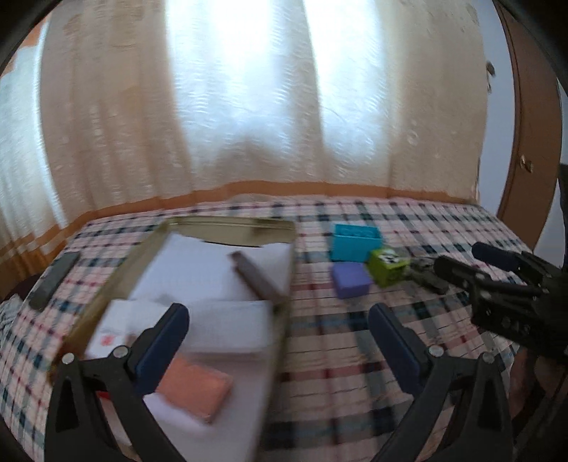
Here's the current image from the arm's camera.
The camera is nineteen centimetres above the table.
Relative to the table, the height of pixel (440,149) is fourteen centimetres.
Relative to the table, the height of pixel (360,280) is two centimetres.
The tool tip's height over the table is eight centimetres.
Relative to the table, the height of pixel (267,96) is twenty-one centimetres.
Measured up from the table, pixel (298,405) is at zero centimetres.
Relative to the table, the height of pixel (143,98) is twenty-five centimetres.
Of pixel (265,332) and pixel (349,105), pixel (265,332) is lower.
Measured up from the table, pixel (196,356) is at two centimetres.
